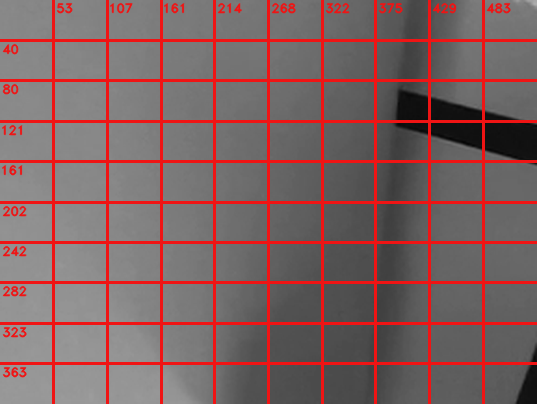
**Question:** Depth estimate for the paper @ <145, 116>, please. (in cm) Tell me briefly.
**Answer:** 10.2 centimetres from the camera.

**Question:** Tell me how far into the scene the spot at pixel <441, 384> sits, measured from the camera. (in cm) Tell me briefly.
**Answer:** That's 9.0 centimetres.

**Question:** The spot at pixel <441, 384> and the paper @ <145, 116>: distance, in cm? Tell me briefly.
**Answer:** Somewhere around 5.1 centimetres.

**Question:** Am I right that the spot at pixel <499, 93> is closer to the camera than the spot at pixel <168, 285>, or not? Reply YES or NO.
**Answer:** YES.

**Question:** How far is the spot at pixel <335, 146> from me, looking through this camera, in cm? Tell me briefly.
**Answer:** Estimated at 8.9 centimetres.

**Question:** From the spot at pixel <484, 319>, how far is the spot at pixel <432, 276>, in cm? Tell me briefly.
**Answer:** Around 0.7 centimetres, point to point.

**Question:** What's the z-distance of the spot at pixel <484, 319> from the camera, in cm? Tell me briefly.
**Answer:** I'd estimate 8.5 centimetres.

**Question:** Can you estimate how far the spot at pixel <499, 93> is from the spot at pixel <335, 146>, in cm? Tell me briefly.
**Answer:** Straight line: 1.9 centimetres.

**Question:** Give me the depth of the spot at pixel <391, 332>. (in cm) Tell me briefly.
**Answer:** It's about 9.1 centimetres away.

